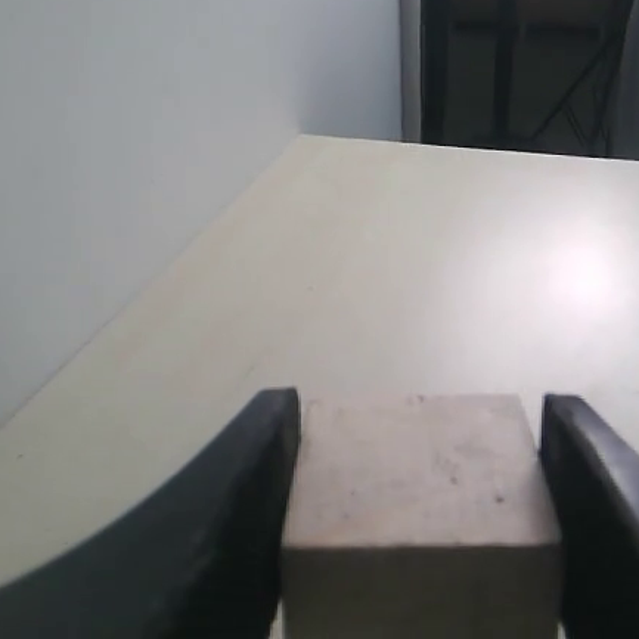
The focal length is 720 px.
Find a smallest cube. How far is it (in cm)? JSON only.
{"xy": [462, 517], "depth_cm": 8.0}
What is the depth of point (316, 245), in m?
0.712
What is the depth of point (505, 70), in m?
2.538
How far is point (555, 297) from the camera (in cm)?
63.2
